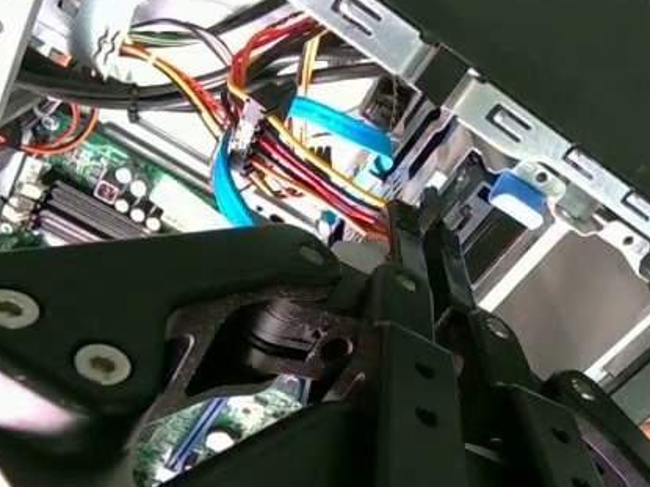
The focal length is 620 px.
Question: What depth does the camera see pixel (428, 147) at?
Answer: 8.9 in

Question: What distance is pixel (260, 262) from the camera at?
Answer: 4.1 in

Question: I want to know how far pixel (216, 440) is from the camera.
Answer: 16.9 in

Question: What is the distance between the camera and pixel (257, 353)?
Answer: 4.3 in

